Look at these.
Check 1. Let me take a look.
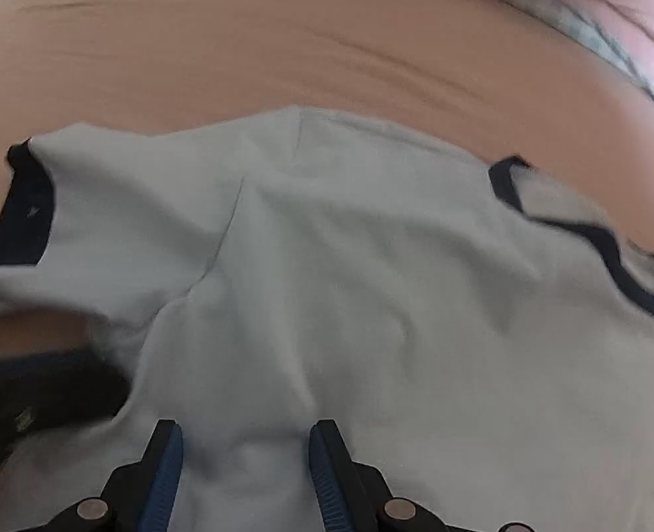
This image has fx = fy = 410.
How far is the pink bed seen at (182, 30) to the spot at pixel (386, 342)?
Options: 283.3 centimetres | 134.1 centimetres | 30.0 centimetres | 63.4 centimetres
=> 30.0 centimetres
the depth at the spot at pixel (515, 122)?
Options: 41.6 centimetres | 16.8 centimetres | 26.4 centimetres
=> 26.4 centimetres
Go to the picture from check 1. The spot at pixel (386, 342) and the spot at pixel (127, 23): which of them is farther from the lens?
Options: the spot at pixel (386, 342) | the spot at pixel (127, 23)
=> the spot at pixel (127, 23)
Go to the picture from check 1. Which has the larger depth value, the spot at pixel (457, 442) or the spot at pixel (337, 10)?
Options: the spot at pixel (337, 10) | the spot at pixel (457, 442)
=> the spot at pixel (337, 10)
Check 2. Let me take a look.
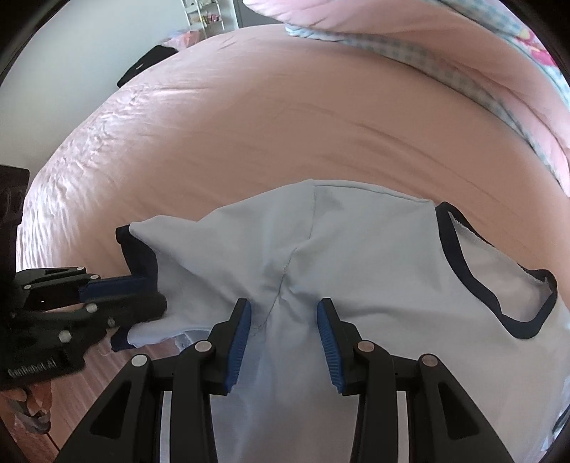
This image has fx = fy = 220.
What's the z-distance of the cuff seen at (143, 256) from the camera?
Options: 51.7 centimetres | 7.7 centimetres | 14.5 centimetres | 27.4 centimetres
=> 14.5 centimetres
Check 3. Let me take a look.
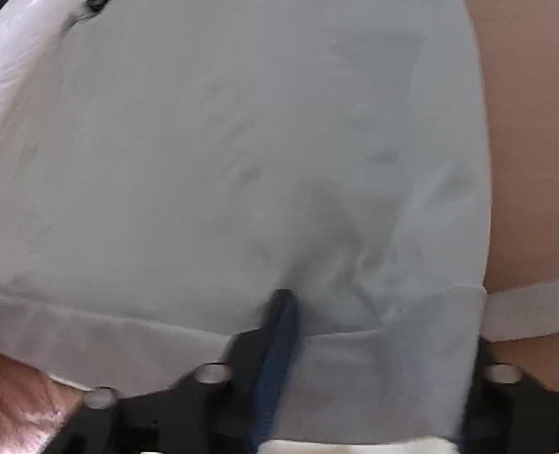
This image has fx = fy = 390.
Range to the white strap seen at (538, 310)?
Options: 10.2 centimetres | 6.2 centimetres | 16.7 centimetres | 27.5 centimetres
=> 10.2 centimetres
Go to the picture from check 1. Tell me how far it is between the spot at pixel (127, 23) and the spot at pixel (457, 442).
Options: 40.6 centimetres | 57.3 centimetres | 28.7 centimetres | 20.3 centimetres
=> 40.6 centimetres
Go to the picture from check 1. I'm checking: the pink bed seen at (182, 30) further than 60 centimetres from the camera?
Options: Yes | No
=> No
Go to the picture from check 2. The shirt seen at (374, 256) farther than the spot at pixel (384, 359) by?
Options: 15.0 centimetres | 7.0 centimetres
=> 7.0 centimetres
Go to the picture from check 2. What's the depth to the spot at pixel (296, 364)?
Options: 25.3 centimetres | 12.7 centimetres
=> 12.7 centimetres
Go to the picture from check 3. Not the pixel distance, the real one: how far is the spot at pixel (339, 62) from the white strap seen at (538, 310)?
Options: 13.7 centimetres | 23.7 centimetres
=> 13.7 centimetres
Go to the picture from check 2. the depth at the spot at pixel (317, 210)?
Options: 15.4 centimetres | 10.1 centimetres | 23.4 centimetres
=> 15.4 centimetres
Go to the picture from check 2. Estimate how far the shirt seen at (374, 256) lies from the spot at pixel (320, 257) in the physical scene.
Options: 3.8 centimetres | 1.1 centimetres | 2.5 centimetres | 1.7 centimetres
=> 3.8 centimetres
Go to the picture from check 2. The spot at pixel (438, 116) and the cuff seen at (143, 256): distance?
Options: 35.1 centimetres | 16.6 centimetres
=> 35.1 centimetres
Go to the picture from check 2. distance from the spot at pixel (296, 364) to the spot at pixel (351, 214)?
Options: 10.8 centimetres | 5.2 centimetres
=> 10.8 centimetres
